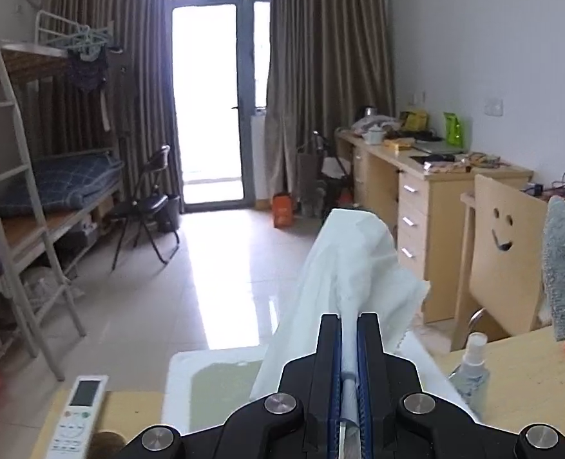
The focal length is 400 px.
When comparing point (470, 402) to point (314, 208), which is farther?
point (314, 208)

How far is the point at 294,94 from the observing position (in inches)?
128.57

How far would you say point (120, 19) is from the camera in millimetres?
2947

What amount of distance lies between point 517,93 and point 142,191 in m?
2.587

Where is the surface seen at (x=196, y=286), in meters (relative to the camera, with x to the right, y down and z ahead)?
(-0.512, 0.332, 2.303)

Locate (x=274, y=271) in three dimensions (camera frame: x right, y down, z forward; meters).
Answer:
(-0.049, 0.260, 2.432)

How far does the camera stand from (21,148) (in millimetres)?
1508

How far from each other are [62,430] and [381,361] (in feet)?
1.388

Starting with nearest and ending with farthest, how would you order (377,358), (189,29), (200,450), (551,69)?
(200,450) < (377,358) < (551,69) < (189,29)

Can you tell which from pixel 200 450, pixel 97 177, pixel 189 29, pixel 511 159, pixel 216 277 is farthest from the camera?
pixel 189 29

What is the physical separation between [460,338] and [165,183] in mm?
2807

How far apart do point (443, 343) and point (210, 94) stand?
9.433 ft

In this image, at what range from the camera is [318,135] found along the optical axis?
303.7 centimetres

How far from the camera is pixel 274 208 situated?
318.2cm

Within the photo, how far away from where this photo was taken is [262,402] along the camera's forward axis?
3.21 inches

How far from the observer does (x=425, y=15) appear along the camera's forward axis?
2440 millimetres

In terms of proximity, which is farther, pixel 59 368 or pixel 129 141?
pixel 129 141

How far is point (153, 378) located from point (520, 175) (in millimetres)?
1809

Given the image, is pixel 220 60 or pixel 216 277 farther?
pixel 220 60

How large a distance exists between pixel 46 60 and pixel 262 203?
2.281m

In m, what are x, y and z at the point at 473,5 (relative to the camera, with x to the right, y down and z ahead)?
(1.039, -1.294, 1.809)

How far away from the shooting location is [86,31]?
235.3 centimetres

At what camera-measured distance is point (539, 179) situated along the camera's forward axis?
4.910 feet
